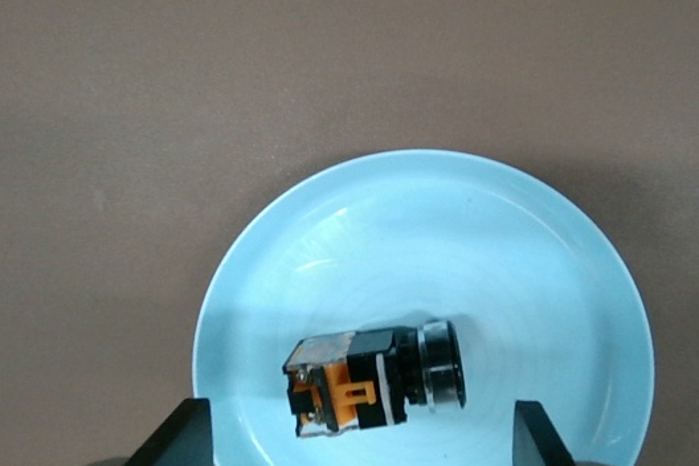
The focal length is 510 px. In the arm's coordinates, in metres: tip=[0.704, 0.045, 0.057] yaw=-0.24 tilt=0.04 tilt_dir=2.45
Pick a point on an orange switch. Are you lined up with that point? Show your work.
Orange switch: at (371, 380)
Going straight down, the gripper lands at: (369, 397)
Gap right in the image ≈ 0.001 m
Gap up in the image ≈ 0.006 m
Image right, in the arm's axes = (cos(yaw), sin(yaw)) = (cos(-0.24), sin(-0.24)) = (0.971, -0.238)
Image up, in the arm's axes = (-sin(yaw), cos(yaw)) = (0.238, 0.971)
Move = gap right × image right + gap up × image up = 0.001 × (0.971, -0.238) + 0.006 × (0.238, 0.971) = (0.002, 0.006) m
New position = tip + move = (0.704, 0.045) + (0.002, 0.006) = (0.706, 0.051) m
Length of the move = √(0.002² + 0.006²) = 0.006 m
Lined up (within 0.02 m)? 0.006 < 0.02, so yes
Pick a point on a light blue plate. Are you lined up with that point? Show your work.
Light blue plate: at (430, 244)
Going straight down, the gripper lands at: (369, 397)
Gap right in the image ≈ 0.025 m
Gap up in the image ≈ 0.053 m
Image right, in the arm's axes = (cos(yaw), sin(yaw)) = (cos(-0.24), sin(-0.24)) = (0.971, -0.238)
Image up, in the arm's axes = (-sin(yaw), cos(yaw)) = (0.238, 0.971)
Move = gap right × image right + gap up × image up = 0.025 × (0.971, -0.238) + 0.053 × (0.238, 0.971) = (0.037, 0.046) m
New position = tip + move = (0.704, 0.045) + (0.037, 0.046) = (0.741, 0.091) m
Length of the move = √(0.037² + 0.046²) = 0.059 m
Lined up (within 0.02 m)? 0.059 ≥ 0.02, so no
